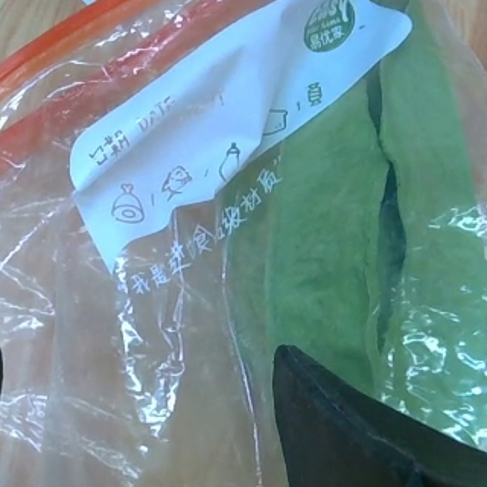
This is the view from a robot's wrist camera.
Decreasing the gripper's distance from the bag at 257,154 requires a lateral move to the right.
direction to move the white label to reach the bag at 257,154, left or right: right
